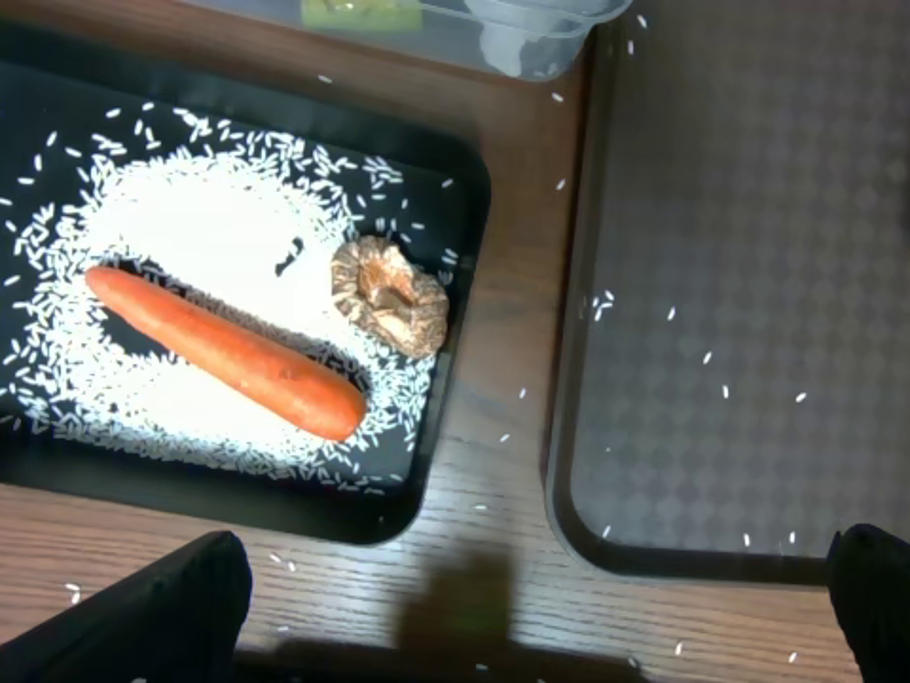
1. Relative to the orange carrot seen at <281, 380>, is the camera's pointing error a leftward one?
No
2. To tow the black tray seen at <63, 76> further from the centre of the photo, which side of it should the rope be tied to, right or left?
Left
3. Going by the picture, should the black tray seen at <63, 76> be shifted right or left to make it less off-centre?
Right
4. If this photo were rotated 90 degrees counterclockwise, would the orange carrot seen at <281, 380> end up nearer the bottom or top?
Bottom
